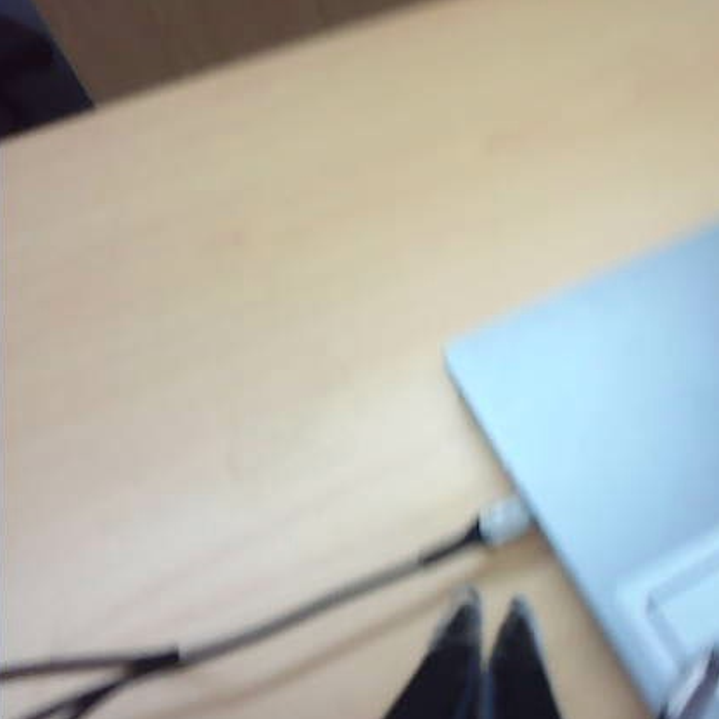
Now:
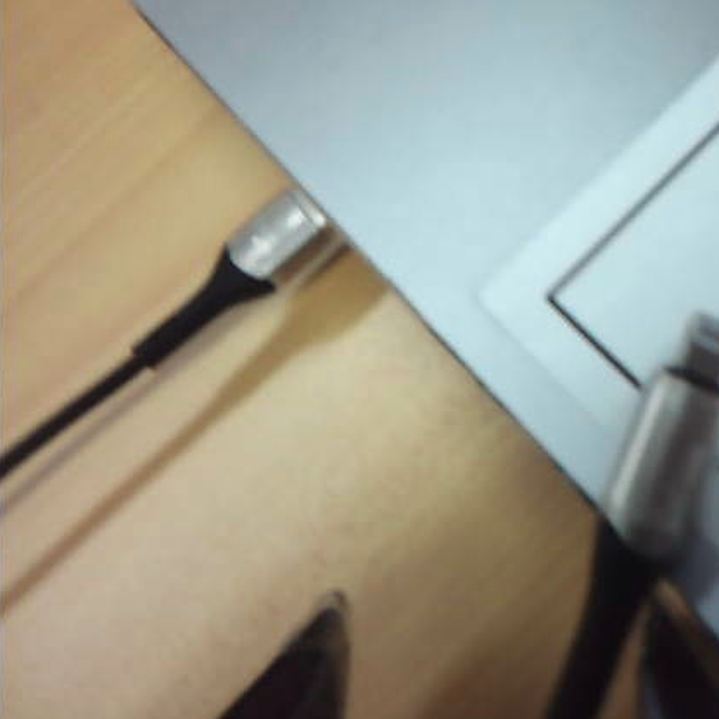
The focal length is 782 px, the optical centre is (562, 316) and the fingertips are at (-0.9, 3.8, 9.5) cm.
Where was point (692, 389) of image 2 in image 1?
[712, 668]
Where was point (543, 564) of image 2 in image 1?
out of view
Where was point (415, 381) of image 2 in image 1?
[556, 614]
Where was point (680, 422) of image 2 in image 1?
[700, 685]
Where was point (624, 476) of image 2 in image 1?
[676, 703]
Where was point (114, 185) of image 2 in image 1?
[394, 444]
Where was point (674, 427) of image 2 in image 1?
[698, 687]
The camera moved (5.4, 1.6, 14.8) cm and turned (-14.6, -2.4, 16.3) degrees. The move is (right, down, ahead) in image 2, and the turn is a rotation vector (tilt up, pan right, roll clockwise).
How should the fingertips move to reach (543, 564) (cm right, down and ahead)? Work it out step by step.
Same point in image 1: out of view, so can't triangulate
Depth ≈ 11.5 cm
Right of the camera = (x − centre x) × depth ÷ focal length = (543 − 562) × 11.5 ÷ 782 = -0.3 cm
Down from the camera = (y − centre y) × depth ÷ focal length = (564 − 316) × 11.5 ÷ 782 = 3.6 cm
Offset = (right, down, depth) − fingertips = (-0.3, 3.6, 11.5) − (-0.9, 3.8, 9.5) = (0.6, -0.2, 2.0) cm
Between the fingers? no
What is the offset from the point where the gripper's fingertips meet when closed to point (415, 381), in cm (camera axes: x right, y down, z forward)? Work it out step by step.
Same point in image 1: (556, 614)
Lens distortion: small
With the camera's turn undone = (556, 614) rotated by (14.6, 2.4, -16.3) degrees = (640, 391)
Disparity in x = 640 − 415 = 225 px
Pixels from centre = 640 − 562 = 78 px
Depth = (focal length × move right − pixels from centre × move ahead) ÷ disparity = (782 × 5.4 − 78 × 14.8) ÷ 225 = (4222.8 − 1154.4) ÷ 225 = 3068.4 ÷ 225 = 13.6 cm
Right of the camera = (x − centre x) × depth ÷ focal length = (415 − 562) × 13.6 ÷ 782 = -2.6 cm
Down from the camera = (y − centre y) × depth ÷ focal length = (381 − 316) × 13.6 ÷ 782 = 1.1 cm
Offset = (right, down, depth) − fingertips = (-2.6, 1.1, 13.6) − (-0.9, 3.8, 9.5) = (-1.7, -2.7, 4.1) cm
Between the fingers? no
